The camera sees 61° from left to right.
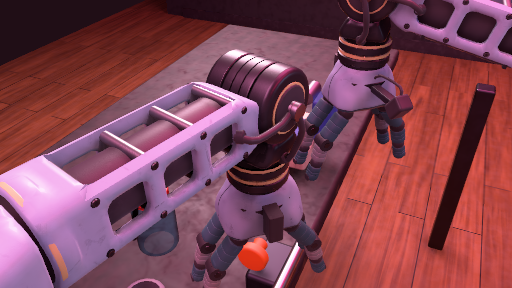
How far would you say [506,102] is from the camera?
9.389ft

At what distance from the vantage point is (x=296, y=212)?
423mm

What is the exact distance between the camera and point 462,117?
106.74 inches

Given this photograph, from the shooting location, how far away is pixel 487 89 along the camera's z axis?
141.8cm

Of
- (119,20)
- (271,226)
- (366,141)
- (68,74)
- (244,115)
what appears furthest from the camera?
(119,20)

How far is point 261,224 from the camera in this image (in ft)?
1.337

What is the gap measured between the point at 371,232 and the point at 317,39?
0.875 metres

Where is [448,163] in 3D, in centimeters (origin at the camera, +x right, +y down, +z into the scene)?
(102.9, 10.4, 232.5)

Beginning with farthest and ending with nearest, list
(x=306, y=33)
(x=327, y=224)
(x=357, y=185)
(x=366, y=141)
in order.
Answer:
(x=306, y=33) → (x=366, y=141) → (x=357, y=185) → (x=327, y=224)

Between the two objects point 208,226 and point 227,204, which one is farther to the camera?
point 208,226

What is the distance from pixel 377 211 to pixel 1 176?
1.947 m

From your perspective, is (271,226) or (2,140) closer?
(271,226)

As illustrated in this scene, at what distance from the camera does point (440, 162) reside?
233.3 cm

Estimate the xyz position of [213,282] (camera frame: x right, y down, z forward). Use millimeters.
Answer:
(-43, 140, 439)

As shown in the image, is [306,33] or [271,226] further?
[306,33]

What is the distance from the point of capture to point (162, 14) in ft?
14.468

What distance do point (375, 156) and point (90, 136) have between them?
2241 millimetres

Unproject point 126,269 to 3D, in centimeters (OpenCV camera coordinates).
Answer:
(-22.9, 22.1, 76.7)

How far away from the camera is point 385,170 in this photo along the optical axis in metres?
2.280

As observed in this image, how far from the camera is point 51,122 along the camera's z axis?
2.707 meters

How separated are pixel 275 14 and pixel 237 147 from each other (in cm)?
379.9

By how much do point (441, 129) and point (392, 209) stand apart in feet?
2.729

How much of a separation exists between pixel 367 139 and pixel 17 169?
240.7cm
